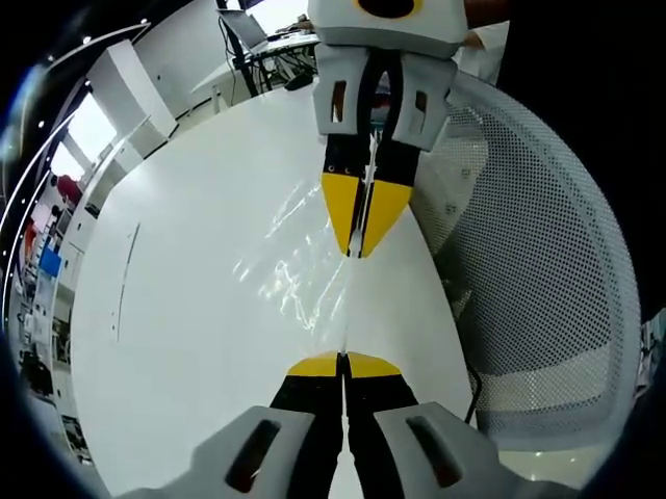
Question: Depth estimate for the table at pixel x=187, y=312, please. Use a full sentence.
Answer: Along the camera's viewing axis, the table at pixel x=187, y=312 is 9.7 in out.

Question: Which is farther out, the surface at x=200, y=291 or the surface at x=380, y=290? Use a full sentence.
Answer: Between the surface at x=200, y=291 and the surface at x=380, y=290, the more distant from the lens is the surface at x=200, y=291.

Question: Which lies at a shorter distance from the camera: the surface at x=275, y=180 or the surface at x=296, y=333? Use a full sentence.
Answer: From the camera's viewpoint, the closer of the surface at x=275, y=180 and the surface at x=296, y=333 is the surface at x=296, y=333.

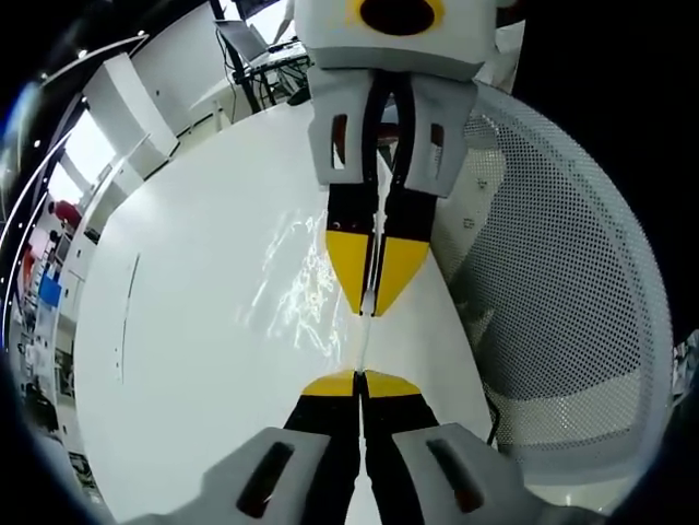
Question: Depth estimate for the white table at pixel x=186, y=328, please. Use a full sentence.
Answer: Along the camera's viewing axis, the white table at pixel x=186, y=328 is 10.0 in out.

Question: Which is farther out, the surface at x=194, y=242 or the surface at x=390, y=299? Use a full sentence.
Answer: Between the surface at x=194, y=242 and the surface at x=390, y=299, the more distant from the lens is the surface at x=194, y=242.

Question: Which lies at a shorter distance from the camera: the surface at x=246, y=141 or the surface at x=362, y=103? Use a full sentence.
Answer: From the camera's viewpoint, the closer of the surface at x=246, y=141 and the surface at x=362, y=103 is the surface at x=362, y=103.

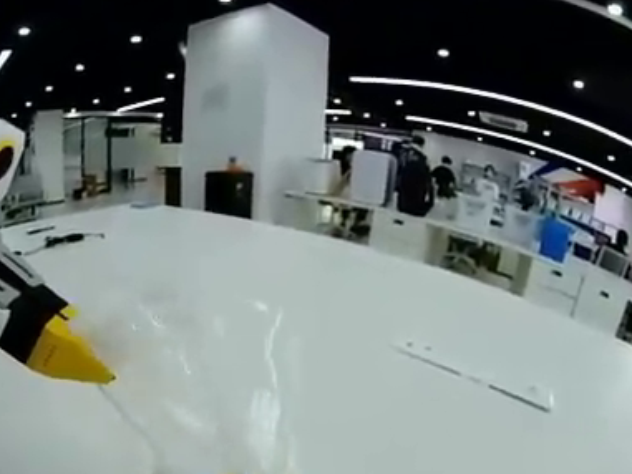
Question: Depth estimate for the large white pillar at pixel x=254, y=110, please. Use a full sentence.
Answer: Along the camera's viewing axis, the large white pillar at pixel x=254, y=110 is 102.8 in out.

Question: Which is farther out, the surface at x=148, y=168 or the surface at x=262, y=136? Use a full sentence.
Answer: Between the surface at x=148, y=168 and the surface at x=262, y=136, the more distant from the lens is the surface at x=148, y=168.

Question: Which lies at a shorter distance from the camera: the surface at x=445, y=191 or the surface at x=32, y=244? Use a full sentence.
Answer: From the camera's viewpoint, the closer of the surface at x=445, y=191 and the surface at x=32, y=244 is the surface at x=32, y=244.

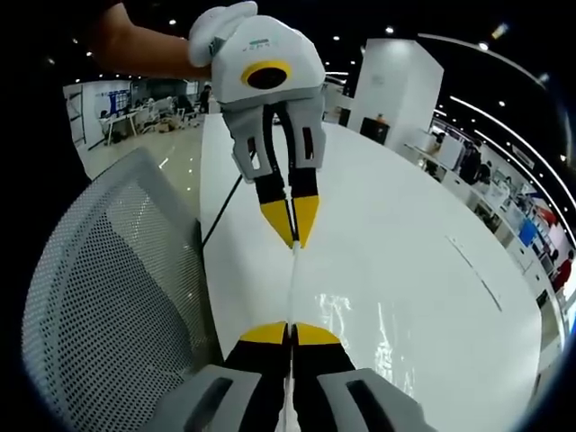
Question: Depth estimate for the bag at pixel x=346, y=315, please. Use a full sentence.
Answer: Along the camera's viewing axis, the bag at pixel x=346, y=315 is 8.3 in out.

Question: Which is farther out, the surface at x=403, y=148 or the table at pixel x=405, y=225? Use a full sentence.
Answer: Between the surface at x=403, y=148 and the table at pixel x=405, y=225, the more distant from the lens is the surface at x=403, y=148.

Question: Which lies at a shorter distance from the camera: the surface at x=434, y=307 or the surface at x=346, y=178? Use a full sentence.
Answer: From the camera's viewpoint, the closer of the surface at x=434, y=307 and the surface at x=346, y=178 is the surface at x=434, y=307.

